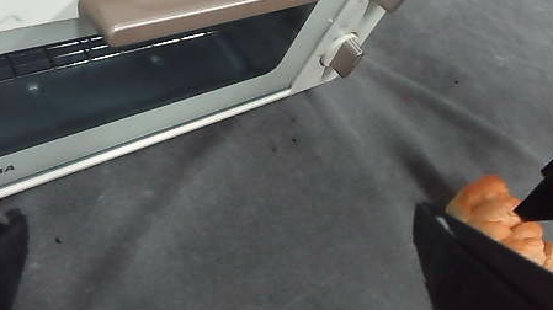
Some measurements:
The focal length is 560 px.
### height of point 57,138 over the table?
6.8 centimetres

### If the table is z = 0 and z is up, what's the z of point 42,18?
17.9 centimetres

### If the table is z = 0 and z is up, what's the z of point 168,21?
19.2 centimetres

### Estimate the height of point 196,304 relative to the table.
0.0 centimetres

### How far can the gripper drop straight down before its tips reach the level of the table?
25.0 centimetres

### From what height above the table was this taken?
35.5 centimetres

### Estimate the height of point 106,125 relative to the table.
6.2 centimetres

